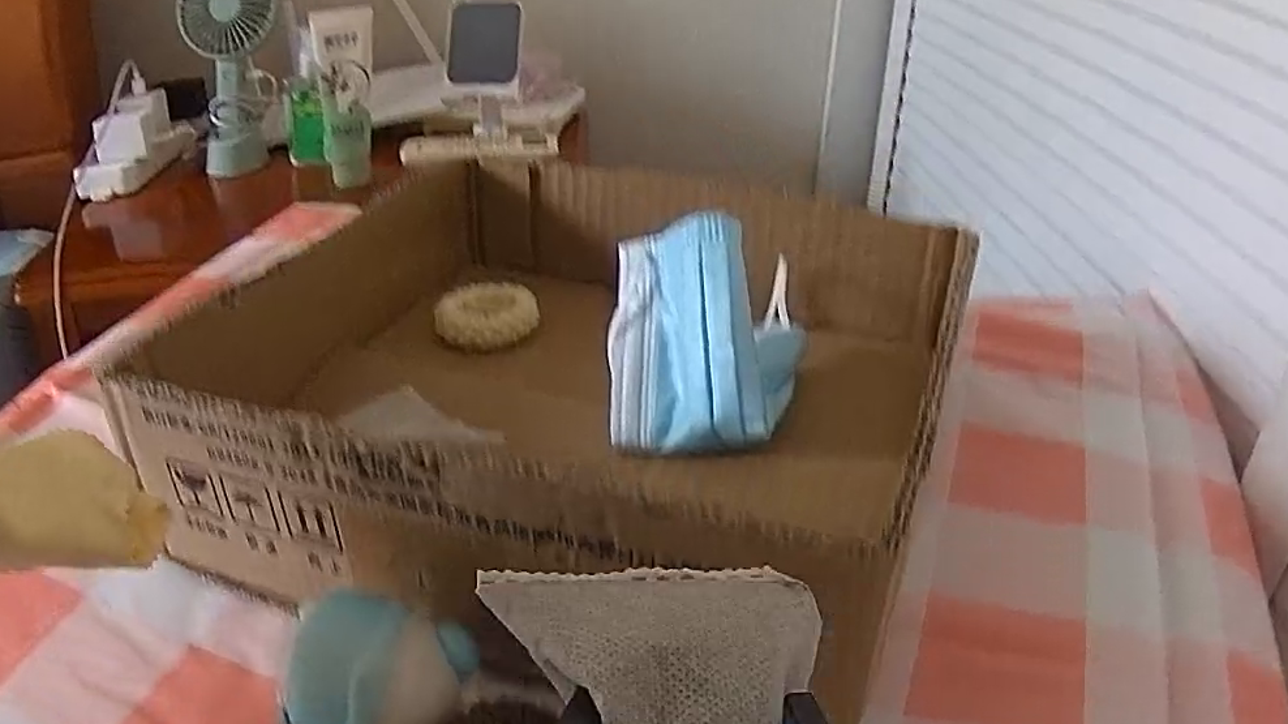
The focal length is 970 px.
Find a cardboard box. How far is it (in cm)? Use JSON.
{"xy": [857, 436], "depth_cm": 37.3}
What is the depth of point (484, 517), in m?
0.247
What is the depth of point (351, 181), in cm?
76.9
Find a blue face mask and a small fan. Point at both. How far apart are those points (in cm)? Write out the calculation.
Blue face mask: at (698, 377), depth ≈ 34.2 cm
Small fan: at (226, 7), depth ≈ 73.4 cm
Gap in the image plane ≈ 58.7 cm
Depth gap = 73.4 - 34.2 = 39.2 cm
Total distance = √(gap in the image plane² + depth gap²) = √(58.7² + 39.2²) = 70.6 cm
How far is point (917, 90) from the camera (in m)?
0.935
